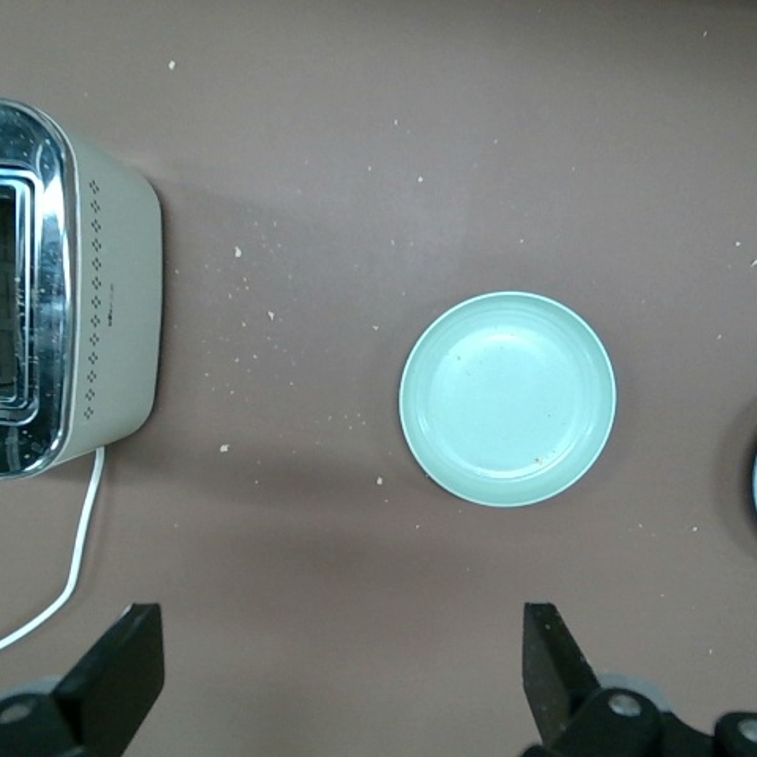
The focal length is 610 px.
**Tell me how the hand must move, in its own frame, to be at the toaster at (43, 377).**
211 mm left, 47 mm up and 234 mm forward from the fingertips.

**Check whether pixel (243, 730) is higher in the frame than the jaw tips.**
No.

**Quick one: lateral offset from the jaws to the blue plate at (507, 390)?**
Roughly 125 mm right.

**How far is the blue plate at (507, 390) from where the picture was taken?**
About 572 mm.

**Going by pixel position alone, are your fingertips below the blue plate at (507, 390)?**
Yes.

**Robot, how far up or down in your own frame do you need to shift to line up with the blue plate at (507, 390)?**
Target offset 22 mm up.

